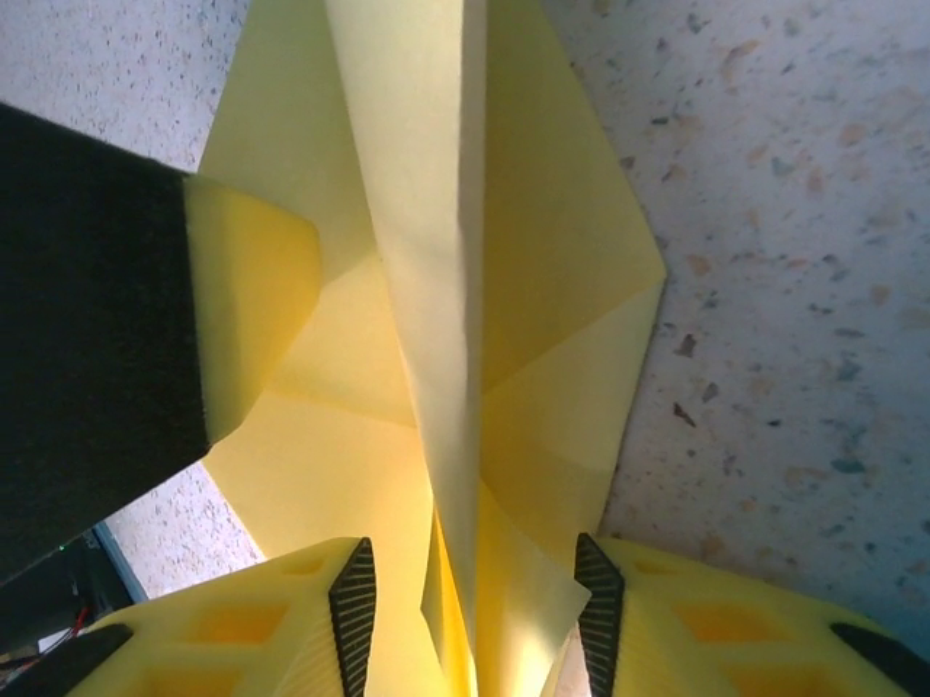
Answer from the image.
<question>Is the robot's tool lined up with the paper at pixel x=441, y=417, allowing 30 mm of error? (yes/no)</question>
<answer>Yes.</answer>
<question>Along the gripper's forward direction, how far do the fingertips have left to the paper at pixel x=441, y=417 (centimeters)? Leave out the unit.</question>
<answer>1.7</answer>
